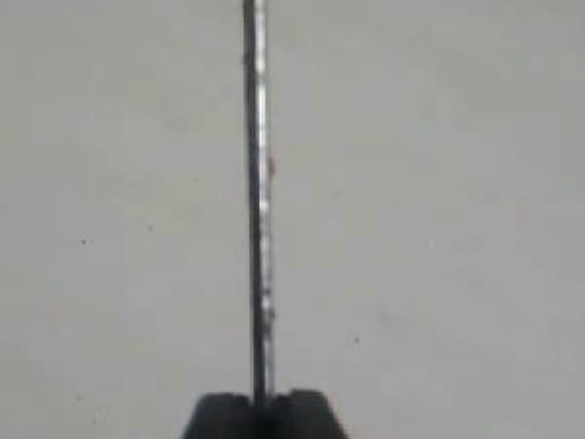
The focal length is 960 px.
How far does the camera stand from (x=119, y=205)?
298 mm

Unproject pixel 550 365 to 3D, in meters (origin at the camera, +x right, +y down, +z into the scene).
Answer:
(0.079, 0.045, 0.303)

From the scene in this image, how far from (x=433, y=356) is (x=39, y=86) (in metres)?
0.151

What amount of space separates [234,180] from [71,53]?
0.069 metres

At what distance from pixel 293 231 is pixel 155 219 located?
4.4 cm

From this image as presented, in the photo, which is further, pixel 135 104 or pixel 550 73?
pixel 550 73

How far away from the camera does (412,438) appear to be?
0.290 metres

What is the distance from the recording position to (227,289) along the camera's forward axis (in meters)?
0.295

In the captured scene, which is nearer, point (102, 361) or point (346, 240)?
point (102, 361)

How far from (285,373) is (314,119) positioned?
8.4 centimetres

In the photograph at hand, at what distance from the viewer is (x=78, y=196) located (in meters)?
0.297

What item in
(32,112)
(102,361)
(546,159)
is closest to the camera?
(102,361)

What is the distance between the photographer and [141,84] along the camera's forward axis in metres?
0.312

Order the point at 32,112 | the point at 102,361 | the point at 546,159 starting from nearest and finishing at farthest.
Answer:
the point at 102,361, the point at 32,112, the point at 546,159

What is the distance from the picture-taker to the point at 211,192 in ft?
0.997

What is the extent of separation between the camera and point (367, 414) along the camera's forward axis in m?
0.290

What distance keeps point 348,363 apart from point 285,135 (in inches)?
3.01

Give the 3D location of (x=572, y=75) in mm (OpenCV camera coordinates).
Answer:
(96, -50, 336)

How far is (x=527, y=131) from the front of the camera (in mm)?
326

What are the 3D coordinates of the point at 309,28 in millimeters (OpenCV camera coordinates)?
(6, -65, 327)

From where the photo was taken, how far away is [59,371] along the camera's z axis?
0.920ft

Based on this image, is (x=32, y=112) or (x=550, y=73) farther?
(x=550, y=73)

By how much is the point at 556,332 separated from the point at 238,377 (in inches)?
3.97
